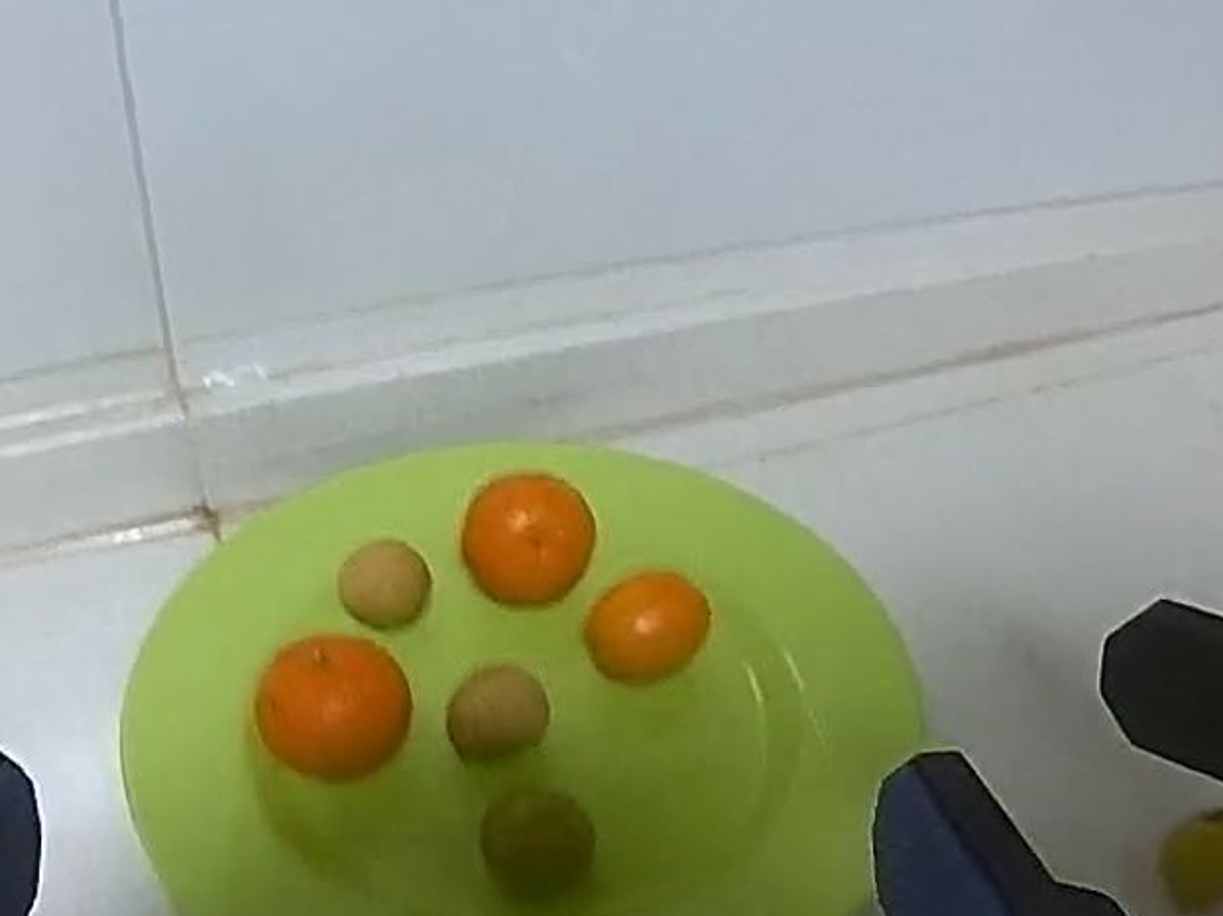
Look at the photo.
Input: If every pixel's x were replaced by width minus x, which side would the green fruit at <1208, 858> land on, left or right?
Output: Left.
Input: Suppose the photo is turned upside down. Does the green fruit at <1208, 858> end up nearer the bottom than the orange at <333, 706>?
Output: No.
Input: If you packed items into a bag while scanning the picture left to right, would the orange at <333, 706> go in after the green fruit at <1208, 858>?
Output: No.
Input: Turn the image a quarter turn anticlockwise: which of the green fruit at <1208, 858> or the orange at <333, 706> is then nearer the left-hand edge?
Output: The orange.
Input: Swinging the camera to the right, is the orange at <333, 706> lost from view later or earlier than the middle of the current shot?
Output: Earlier.
